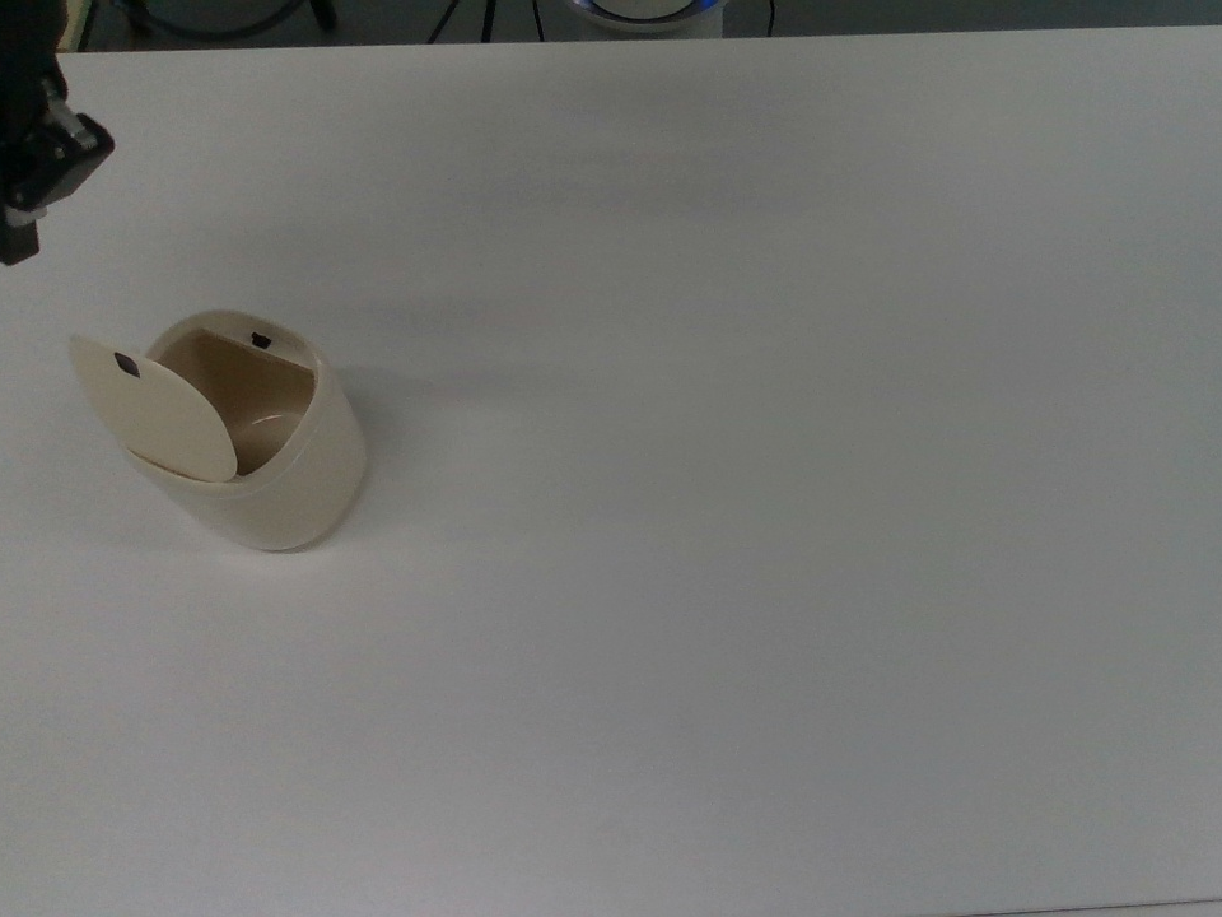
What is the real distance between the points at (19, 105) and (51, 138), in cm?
1.9
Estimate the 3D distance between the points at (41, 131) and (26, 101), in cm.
2.7
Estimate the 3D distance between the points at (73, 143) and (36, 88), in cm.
2.7
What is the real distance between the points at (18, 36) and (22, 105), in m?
0.03
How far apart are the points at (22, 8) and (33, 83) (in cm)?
3.5
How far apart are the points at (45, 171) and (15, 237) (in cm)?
6.4
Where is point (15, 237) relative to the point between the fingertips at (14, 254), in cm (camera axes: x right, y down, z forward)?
1.2, -0.5, -1.8
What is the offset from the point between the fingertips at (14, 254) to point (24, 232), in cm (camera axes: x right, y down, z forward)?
1.6, -0.8, -1.7
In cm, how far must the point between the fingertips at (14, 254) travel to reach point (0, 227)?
2.7
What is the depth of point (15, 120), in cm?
54.4
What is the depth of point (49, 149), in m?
0.55
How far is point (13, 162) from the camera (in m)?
0.57
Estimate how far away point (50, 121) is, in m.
0.55
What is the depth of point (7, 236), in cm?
59.7
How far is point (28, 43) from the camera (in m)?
0.52
